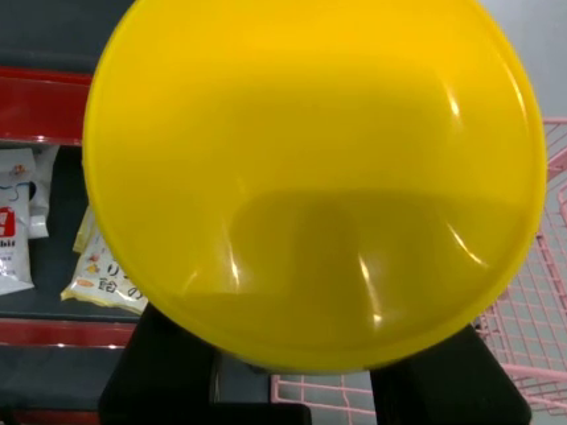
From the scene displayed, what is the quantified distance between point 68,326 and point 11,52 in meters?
0.444

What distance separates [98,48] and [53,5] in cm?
4.8

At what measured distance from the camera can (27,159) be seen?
608 mm

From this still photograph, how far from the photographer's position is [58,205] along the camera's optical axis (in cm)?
63.7

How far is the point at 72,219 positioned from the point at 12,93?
0.455 m

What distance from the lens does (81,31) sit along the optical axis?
0.766ft

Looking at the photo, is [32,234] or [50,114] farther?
[32,234]

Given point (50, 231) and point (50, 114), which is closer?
point (50, 114)

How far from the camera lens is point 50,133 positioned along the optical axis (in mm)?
226

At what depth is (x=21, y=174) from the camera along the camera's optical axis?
1.966 ft

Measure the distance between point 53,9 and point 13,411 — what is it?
0.901m

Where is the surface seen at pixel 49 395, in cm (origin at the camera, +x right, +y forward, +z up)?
(-48.9, 86.6, -38.4)

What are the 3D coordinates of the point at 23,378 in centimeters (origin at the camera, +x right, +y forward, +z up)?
(-54.6, 86.5, -34.9)

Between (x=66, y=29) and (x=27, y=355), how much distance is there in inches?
35.12

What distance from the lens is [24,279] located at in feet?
1.831

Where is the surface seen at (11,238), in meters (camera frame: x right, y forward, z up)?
(-0.369, 0.560, -0.035)

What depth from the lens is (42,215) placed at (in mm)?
596

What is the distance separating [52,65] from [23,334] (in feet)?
1.571

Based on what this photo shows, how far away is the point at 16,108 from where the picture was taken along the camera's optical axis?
0.217m

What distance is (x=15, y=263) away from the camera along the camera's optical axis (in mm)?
557
